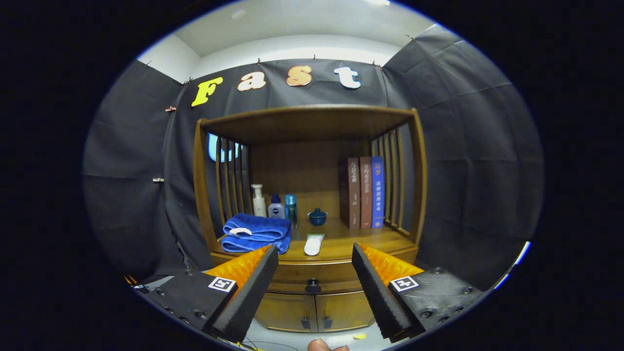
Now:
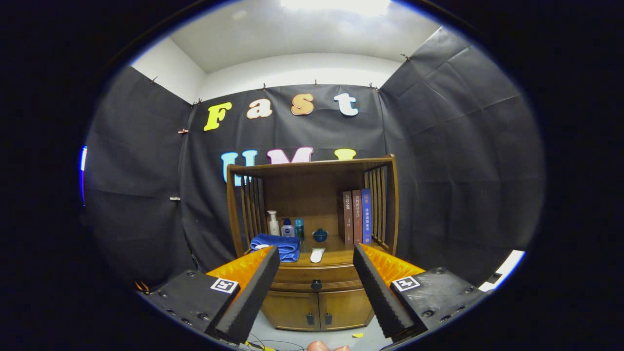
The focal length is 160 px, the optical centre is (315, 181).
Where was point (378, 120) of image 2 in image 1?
[382, 95]
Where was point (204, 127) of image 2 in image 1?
[192, 103]
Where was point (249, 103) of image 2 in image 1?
[242, 76]
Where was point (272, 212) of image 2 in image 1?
[256, 186]
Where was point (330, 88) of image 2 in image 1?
[330, 62]
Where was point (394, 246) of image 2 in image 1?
[418, 230]
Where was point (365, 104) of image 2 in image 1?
[368, 78]
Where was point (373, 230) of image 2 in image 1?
[385, 211]
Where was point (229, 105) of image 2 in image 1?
[220, 80]
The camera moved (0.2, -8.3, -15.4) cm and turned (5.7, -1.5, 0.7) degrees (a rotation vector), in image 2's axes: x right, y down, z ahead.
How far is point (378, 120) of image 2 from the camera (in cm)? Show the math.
In image 1: (382, 95)
Lens distortion: too large to triangulate
Depth: about 125.2 cm
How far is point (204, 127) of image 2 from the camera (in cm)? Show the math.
In image 1: (192, 103)
Lens distortion: too large to triangulate
Depth: about 115.5 cm
